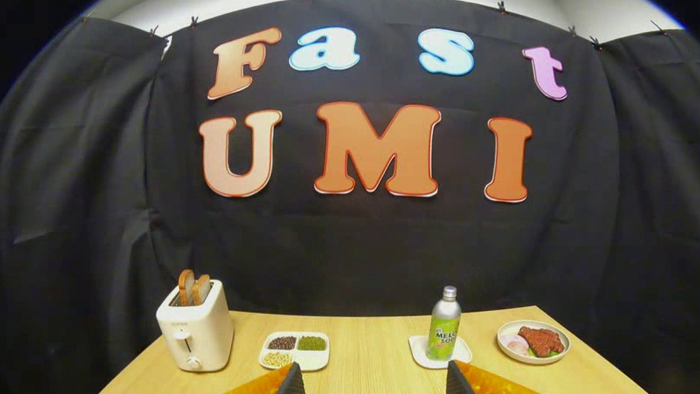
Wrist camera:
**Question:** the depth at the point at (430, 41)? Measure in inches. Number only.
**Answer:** 32.1

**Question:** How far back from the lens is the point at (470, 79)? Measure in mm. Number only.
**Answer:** 804

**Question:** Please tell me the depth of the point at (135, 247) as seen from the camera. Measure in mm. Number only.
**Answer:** 816

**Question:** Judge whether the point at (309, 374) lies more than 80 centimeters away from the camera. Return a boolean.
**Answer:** False

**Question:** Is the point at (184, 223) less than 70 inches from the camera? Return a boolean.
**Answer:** True

